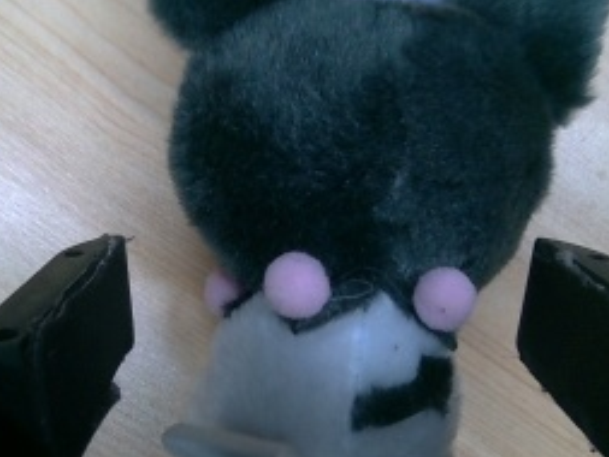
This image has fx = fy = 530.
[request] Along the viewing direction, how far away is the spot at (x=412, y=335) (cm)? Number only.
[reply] 8
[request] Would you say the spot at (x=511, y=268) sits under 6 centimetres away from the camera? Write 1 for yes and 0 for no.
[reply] 0
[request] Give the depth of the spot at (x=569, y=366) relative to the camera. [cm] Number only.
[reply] 9
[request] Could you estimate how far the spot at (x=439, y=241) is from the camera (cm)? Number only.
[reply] 8
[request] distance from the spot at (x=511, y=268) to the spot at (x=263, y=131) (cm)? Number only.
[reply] 9
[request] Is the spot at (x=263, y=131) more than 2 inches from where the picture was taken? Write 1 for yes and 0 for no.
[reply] 1
